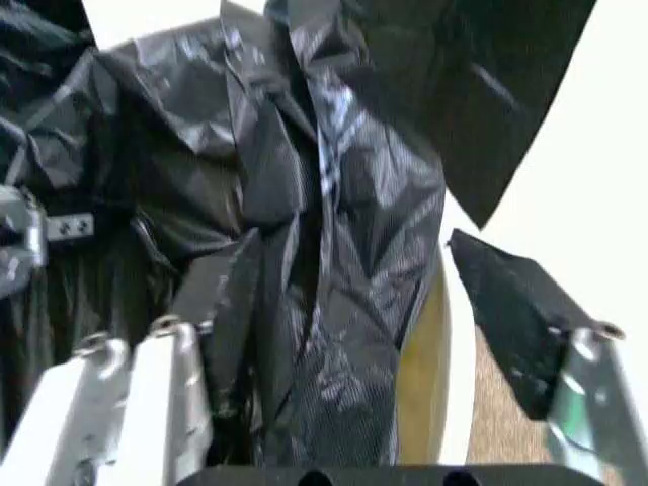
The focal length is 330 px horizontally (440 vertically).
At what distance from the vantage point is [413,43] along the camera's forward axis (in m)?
0.35

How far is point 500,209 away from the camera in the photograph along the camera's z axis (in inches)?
16.48

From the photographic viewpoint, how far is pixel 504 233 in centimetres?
43.0

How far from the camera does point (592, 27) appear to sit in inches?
11.64

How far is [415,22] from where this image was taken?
1.116ft

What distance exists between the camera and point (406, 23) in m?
0.34

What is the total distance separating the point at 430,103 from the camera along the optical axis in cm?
37.3

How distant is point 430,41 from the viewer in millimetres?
342
